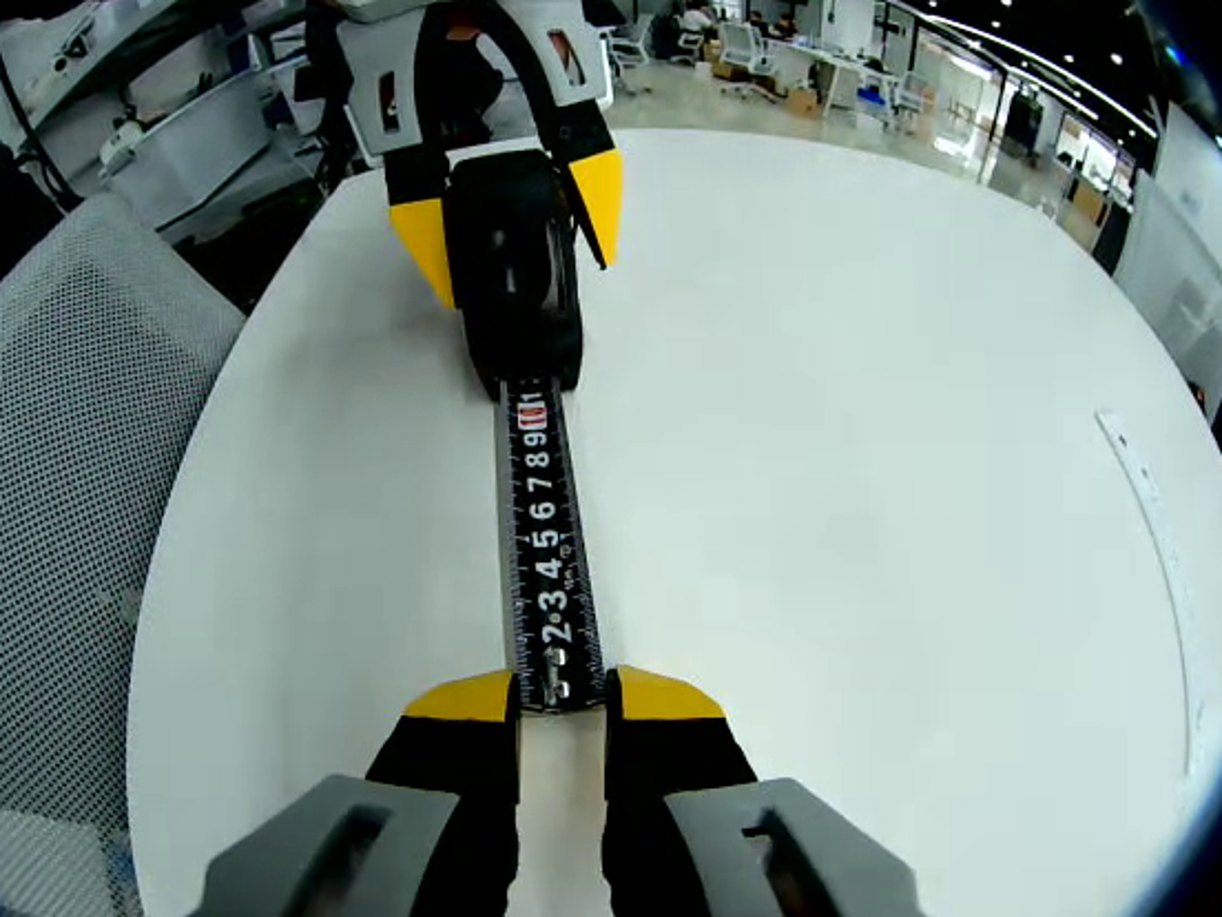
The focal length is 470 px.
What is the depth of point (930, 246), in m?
0.254
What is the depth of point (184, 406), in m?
0.225
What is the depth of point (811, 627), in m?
0.123
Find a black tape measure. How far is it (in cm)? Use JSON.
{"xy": [556, 661], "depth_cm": 11.1}
